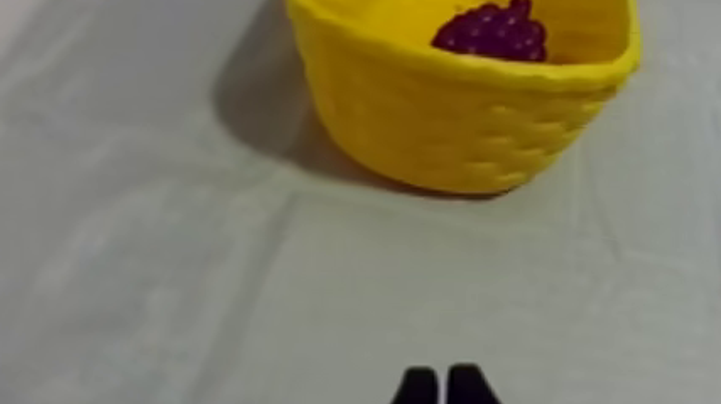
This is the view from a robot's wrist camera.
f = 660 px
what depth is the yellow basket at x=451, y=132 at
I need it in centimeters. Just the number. 33.0
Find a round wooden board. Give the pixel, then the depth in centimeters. not visible
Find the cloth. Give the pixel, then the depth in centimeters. x=115, y=249, 35.5cm
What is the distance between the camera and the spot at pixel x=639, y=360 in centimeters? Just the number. 32.1
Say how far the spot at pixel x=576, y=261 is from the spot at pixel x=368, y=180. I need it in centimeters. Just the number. 13.1
